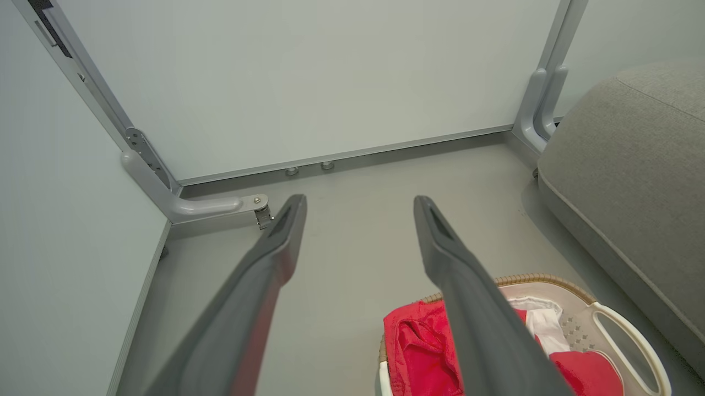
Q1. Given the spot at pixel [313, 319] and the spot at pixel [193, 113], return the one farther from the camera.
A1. spot at pixel [193, 113]

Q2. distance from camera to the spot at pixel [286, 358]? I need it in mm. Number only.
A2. 429

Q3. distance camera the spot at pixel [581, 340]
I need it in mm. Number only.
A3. 348

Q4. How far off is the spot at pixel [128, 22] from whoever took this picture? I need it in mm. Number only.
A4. 436

